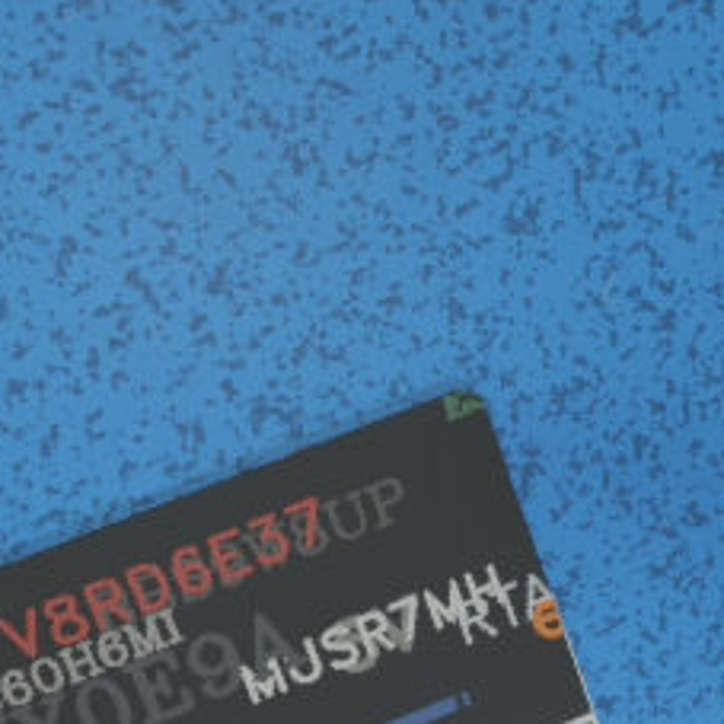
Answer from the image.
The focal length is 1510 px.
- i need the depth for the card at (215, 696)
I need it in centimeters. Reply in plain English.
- Looks like 19.2 cm.
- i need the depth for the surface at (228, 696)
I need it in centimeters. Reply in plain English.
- Looks like 19.2 cm.
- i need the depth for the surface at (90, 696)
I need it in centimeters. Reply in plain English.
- Looks like 19.0 cm.
